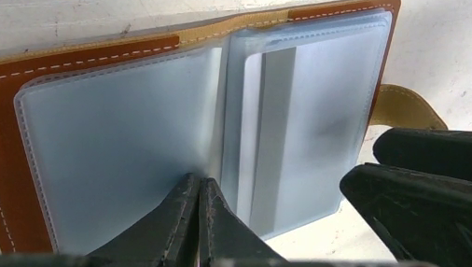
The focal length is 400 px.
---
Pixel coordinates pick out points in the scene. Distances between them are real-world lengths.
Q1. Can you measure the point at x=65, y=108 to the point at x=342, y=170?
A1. 124 mm

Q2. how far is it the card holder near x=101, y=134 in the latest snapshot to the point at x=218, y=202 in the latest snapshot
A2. 38 mm

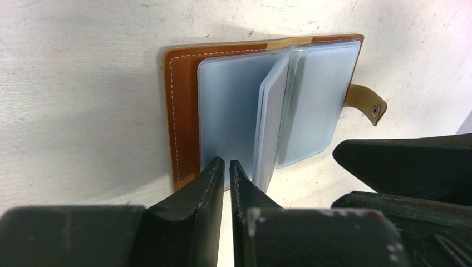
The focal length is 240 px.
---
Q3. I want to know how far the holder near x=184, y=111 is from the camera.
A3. 130 mm

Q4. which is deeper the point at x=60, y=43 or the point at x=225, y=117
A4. The point at x=225, y=117

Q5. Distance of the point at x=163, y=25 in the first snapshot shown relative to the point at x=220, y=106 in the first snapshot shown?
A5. 33 mm

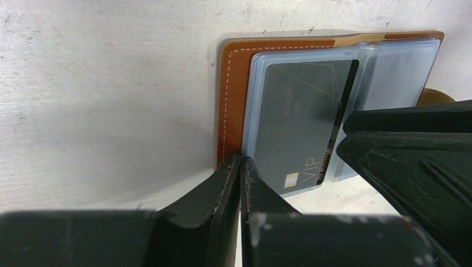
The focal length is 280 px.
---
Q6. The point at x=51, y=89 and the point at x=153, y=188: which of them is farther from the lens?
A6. The point at x=153, y=188

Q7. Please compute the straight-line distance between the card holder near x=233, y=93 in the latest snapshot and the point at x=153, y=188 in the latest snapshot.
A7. 63 mm

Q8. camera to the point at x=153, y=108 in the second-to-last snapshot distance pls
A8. 123 mm

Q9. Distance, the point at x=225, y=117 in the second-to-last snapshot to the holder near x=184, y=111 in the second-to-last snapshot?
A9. 26 mm

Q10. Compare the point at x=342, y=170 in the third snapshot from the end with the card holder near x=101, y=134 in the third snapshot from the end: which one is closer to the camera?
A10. The card holder near x=101, y=134 in the third snapshot from the end

